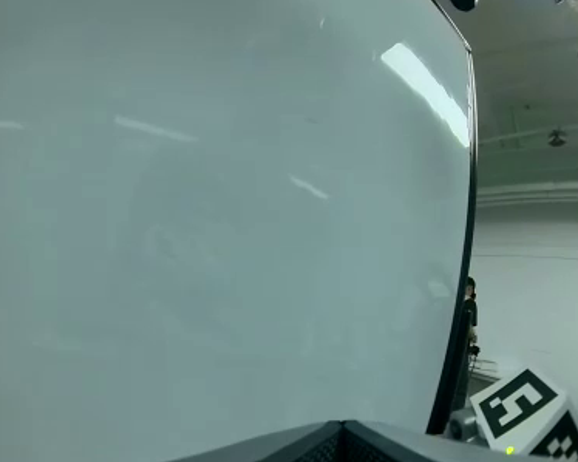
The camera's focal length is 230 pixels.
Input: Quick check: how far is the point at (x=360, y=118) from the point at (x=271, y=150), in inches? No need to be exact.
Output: Approximately 3in.
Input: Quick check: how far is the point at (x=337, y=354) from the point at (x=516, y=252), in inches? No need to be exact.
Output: Approximately 101in.
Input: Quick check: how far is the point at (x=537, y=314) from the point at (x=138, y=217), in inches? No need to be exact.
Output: Approximately 103in.
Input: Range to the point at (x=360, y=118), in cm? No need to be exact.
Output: Looks like 18cm.
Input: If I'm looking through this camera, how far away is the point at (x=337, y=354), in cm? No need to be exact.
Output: Approximately 15cm.
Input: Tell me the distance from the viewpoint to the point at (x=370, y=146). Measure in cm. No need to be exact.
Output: Its depth is about 18cm.
